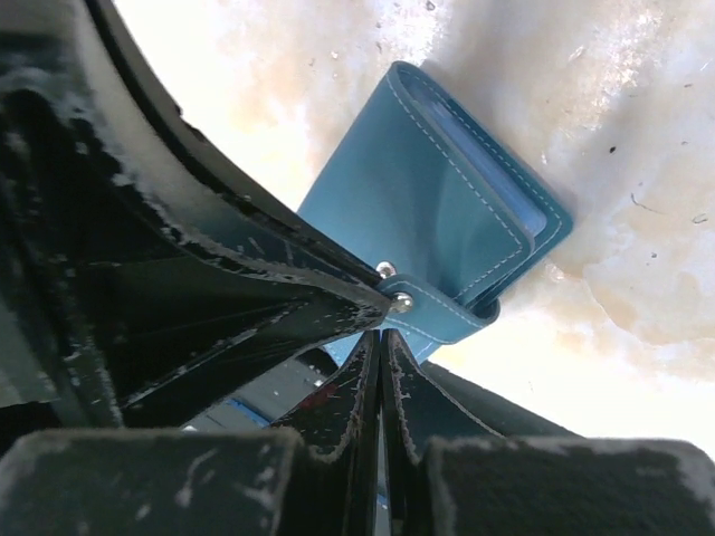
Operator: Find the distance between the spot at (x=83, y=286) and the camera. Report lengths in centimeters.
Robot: About 7.5 centimeters.
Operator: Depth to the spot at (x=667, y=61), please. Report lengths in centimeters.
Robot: About 12.0 centimeters.
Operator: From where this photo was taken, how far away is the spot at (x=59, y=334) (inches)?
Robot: About 3.0 inches.
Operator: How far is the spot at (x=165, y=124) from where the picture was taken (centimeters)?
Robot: About 8.8 centimeters.
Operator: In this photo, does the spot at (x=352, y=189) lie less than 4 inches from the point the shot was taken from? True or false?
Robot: False.
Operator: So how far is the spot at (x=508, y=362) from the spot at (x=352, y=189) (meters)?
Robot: About 0.090 meters.
